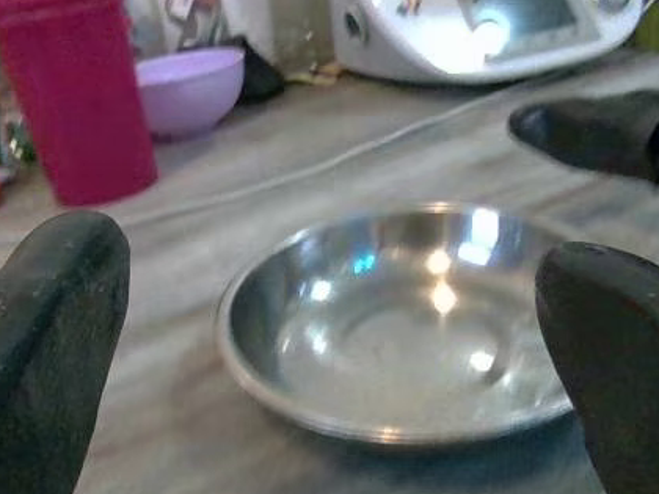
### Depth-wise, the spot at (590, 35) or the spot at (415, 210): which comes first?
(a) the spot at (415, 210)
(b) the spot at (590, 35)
a

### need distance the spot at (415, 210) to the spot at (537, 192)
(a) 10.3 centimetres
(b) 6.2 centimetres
a

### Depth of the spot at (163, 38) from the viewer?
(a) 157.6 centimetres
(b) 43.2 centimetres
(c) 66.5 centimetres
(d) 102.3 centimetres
c

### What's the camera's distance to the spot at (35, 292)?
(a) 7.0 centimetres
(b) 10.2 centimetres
a

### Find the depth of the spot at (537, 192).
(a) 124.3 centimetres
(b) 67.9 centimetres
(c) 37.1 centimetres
c

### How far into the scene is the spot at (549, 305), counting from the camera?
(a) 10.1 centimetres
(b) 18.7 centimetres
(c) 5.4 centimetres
a

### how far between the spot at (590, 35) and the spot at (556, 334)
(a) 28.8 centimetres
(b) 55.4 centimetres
b

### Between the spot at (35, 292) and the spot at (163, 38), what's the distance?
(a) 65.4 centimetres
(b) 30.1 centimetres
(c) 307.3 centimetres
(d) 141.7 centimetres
a

